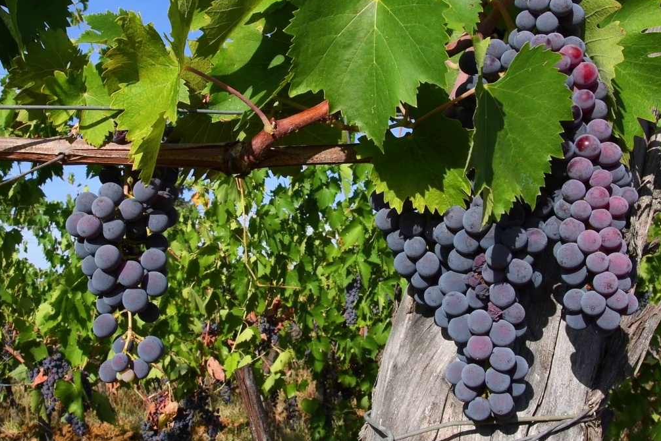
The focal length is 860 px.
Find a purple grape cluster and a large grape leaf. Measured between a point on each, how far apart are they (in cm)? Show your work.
Purple grape cluster: at (473, 291), depth ≈ 55.9 cm
Large grape leaf: at (519, 129), depth ≈ 51.3 cm
Offset across the image ≈ 10.3 cm
Depth offset = 55.9 − 51.3 = 4.6 cm
Total distance = √(offset across the image² + depth offset²) = √(10.3² + 4.6²) = 11.3 cm
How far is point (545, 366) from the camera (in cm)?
60.3
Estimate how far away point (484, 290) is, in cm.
55.7
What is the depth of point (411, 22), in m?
0.489
